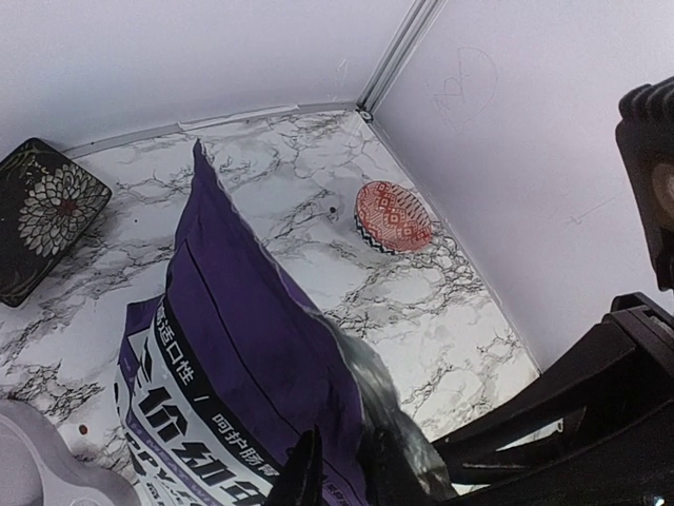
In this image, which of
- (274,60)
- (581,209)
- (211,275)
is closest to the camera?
(211,275)

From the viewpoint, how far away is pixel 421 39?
57.4 centimetres

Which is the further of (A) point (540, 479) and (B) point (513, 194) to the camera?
(B) point (513, 194)

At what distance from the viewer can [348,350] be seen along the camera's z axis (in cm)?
9.2

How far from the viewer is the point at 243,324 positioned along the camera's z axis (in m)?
0.12

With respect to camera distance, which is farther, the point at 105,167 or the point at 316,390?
the point at 105,167

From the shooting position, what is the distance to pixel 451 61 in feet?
1.80

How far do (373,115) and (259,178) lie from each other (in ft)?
1.16

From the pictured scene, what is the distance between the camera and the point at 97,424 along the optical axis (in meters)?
0.27

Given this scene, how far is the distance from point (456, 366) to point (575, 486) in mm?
431

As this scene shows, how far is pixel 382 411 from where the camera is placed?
8.5 centimetres

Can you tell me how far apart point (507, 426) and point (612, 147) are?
1.623ft

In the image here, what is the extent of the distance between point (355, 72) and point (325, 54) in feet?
0.31

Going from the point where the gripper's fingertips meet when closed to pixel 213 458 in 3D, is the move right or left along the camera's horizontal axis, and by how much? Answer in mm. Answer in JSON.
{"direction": "left", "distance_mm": 58}

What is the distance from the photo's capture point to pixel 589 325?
0.49 meters

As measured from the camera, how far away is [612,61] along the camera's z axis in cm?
34.3

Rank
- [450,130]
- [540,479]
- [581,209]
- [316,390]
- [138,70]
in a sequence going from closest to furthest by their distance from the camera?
[540,479] → [316,390] → [138,70] → [581,209] → [450,130]

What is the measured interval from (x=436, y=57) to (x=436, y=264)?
0.38m

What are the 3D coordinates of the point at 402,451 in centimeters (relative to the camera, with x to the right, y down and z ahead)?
(1.4, 4.6, 7.6)

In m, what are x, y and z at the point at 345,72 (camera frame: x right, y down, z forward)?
(0.005, -0.358, 0.616)

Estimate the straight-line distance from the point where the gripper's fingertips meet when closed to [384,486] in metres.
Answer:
0.03

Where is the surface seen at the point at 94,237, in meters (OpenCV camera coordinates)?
(-0.302, -0.027, 0.358)

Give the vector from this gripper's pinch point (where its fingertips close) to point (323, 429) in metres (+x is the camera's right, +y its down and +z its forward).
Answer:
(-0.007, -0.004, 0.003)

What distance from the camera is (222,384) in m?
0.12

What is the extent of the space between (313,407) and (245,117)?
1.813ft

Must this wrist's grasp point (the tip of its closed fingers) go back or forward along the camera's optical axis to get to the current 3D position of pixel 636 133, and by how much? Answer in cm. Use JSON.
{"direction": "back", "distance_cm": 3.2}

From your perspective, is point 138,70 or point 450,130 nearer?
point 138,70
